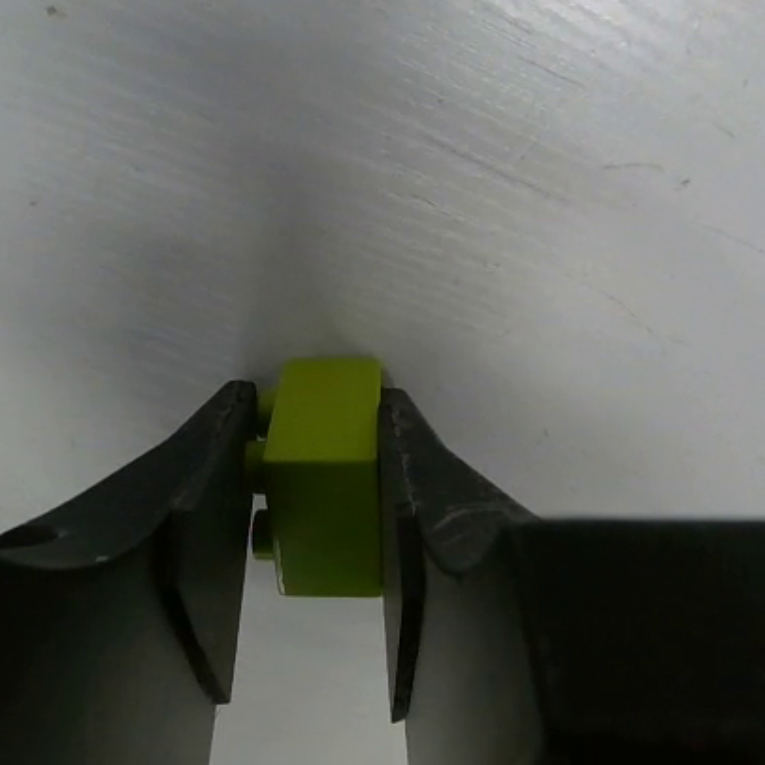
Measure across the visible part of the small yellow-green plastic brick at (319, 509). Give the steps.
True span ≈ 4.3 cm
Edge pixels: (319, 594), (321, 360)
Span in the image = √((321 − 319)² + (594 − 360)²) = 234 px
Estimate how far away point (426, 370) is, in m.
0.149
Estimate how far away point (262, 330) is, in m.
0.145
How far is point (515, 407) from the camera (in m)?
0.153
